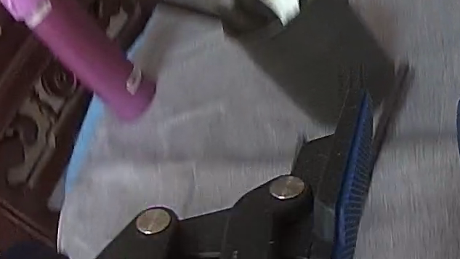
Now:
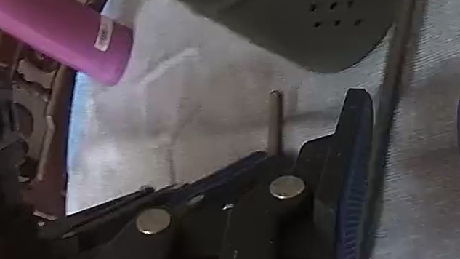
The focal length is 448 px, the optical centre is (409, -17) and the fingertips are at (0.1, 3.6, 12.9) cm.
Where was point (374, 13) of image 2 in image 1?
[374, 91]
